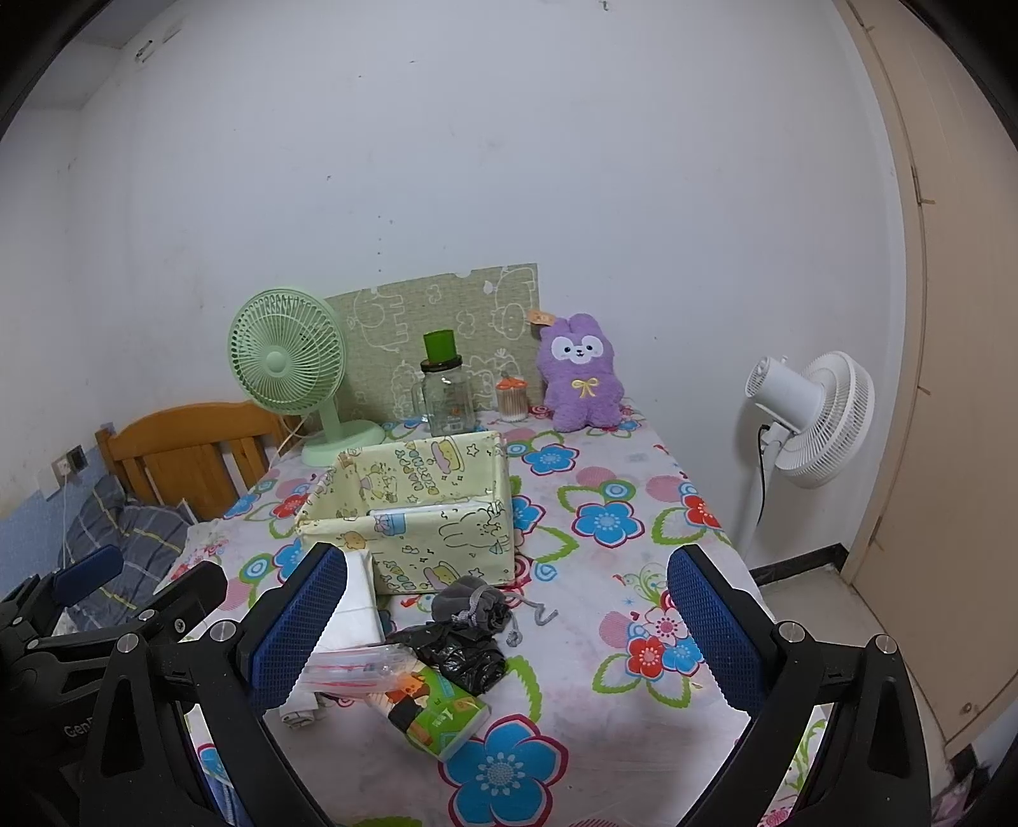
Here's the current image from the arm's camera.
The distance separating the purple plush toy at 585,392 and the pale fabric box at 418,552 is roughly 16.0 inches.
